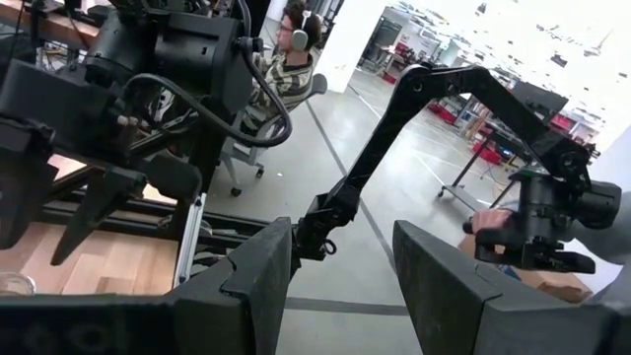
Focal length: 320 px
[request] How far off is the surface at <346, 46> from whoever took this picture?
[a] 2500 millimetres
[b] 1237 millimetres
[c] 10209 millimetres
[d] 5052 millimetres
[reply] d
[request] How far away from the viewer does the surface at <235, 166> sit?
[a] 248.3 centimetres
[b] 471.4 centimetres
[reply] a
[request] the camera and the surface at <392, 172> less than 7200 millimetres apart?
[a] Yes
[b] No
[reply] a
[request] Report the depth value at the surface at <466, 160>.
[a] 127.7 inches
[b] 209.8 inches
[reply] b
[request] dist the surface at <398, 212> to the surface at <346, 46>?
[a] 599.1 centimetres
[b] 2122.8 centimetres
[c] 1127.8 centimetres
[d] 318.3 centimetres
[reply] d
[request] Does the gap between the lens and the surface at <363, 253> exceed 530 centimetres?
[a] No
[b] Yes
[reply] a
